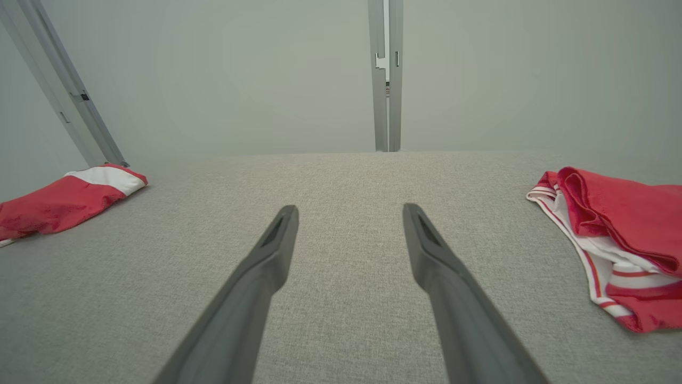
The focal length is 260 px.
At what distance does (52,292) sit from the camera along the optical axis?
270 millimetres

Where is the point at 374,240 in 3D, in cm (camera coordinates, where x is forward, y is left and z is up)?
(27.2, -3.5, -5.1)

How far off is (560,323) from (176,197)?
47.4 cm

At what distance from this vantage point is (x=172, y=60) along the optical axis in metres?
0.76

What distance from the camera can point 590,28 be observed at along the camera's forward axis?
543mm

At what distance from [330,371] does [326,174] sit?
0.899 feet

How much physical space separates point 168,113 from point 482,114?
96.3 centimetres

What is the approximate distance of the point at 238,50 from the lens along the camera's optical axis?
2.360 feet

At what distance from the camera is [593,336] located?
0.18 m

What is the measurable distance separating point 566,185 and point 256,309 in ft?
1.08

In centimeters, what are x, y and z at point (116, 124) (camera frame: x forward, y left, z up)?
(91.5, 80.0, 23.8)

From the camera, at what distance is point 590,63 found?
577 mm

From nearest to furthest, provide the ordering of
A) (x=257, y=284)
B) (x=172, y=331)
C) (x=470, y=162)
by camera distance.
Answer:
(x=257, y=284) → (x=172, y=331) → (x=470, y=162)

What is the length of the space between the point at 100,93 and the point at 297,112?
69.6 centimetres

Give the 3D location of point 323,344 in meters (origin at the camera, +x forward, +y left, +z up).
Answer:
(0.196, 0.012, -0.115)

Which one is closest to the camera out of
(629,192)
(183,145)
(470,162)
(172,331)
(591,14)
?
(172,331)

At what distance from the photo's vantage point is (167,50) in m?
0.75

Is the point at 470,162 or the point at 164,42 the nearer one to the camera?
the point at 470,162

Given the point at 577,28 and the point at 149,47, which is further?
the point at 149,47

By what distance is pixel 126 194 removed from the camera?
16.04 inches

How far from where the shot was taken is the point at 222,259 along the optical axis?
0.905ft

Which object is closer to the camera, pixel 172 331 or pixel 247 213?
pixel 172 331

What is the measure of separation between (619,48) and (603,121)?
0.559 feet
